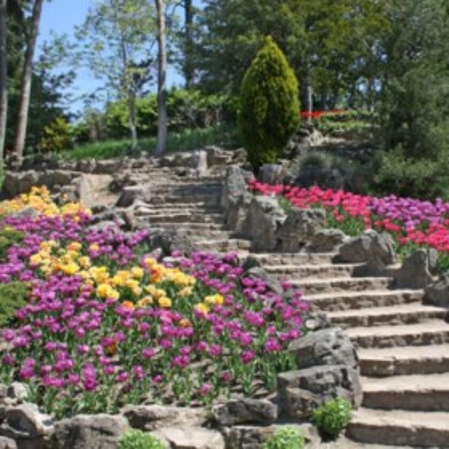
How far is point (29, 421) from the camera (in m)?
6.324
